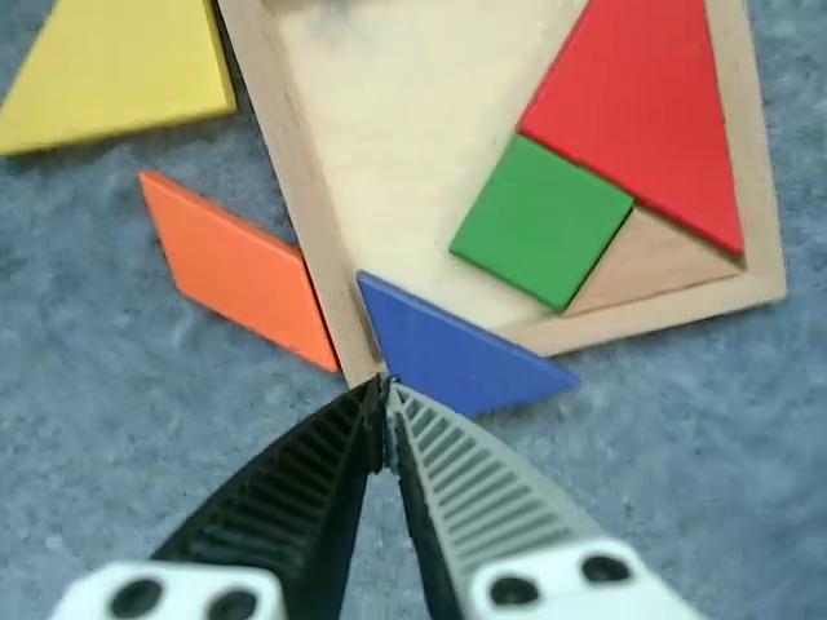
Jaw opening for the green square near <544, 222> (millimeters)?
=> 36
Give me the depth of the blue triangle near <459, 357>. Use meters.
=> 0.162
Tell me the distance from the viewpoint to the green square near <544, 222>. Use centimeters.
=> 15.1
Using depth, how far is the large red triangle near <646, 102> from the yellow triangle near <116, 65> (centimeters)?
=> 13.2
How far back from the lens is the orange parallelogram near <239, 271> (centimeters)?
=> 15.8
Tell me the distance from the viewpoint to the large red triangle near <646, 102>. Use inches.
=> 5.6
